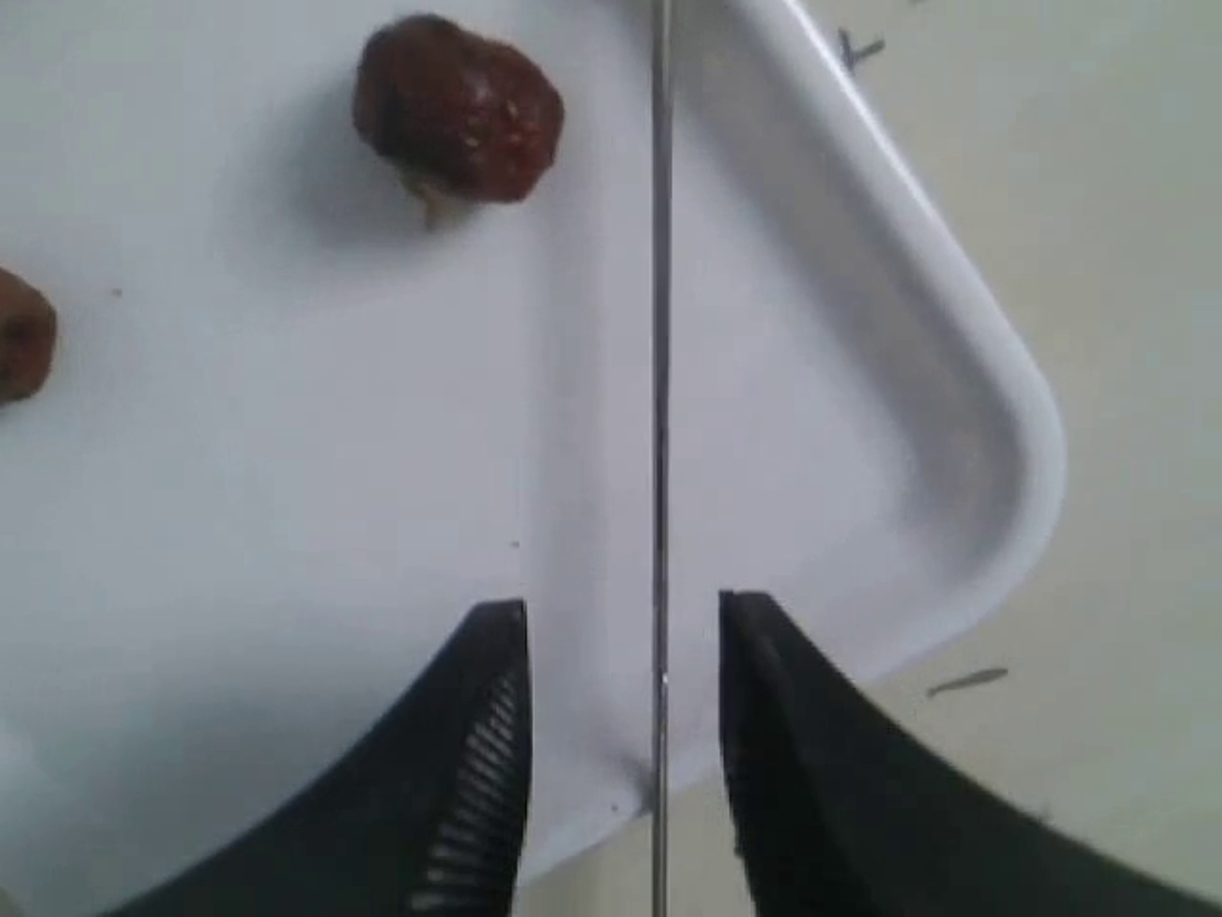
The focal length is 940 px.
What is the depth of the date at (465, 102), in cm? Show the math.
Real size ≈ 2.2 cm
Edge pixels: (390, 162), (526, 55)
Size in the image = √((526 − 390)² + (162 − 55)²) = 173 px
Depth = focal length × real size ÷ size in the image = 940 × 2.2 ÷ 173 = 12.0 cm
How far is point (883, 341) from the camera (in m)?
0.14
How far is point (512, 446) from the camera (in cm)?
14.8
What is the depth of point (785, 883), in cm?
8.5
